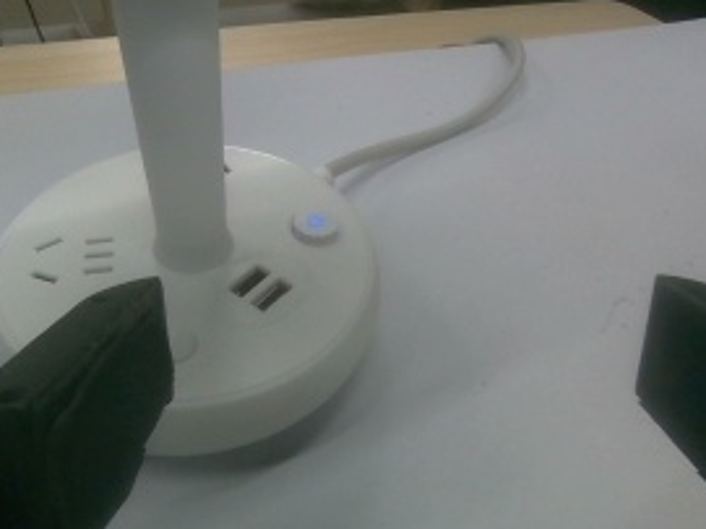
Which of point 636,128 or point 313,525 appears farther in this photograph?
point 636,128

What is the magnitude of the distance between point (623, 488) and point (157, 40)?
0.174 meters

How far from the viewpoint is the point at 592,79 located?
0.368 metres

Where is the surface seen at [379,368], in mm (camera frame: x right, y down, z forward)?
(9, 34, 186)

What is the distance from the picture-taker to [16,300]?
0.151 meters

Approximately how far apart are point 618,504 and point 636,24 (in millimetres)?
462

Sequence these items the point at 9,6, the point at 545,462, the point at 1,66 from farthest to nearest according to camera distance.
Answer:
1. the point at 9,6
2. the point at 1,66
3. the point at 545,462

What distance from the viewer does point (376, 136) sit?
283 millimetres

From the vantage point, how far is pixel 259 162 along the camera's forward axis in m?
0.209

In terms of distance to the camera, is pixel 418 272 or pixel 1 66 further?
pixel 1 66

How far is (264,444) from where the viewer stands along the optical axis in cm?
16.3

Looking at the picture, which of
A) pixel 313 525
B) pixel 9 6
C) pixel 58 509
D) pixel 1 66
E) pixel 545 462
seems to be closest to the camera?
pixel 58 509

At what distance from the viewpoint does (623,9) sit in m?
0.518

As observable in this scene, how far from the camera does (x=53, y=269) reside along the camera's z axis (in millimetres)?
160

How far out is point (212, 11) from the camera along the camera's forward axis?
0.406ft

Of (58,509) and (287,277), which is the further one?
(287,277)

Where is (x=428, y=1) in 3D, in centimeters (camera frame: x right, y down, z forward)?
(22.0, -76.6, 164.9)

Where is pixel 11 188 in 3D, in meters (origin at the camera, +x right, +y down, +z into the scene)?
(-0.137, -0.030, 0.225)

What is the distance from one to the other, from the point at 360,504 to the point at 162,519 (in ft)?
0.171

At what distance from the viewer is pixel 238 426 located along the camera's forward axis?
14.7 centimetres

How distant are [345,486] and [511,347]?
0.260ft

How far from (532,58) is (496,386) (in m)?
0.271

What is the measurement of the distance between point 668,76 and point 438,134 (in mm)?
207
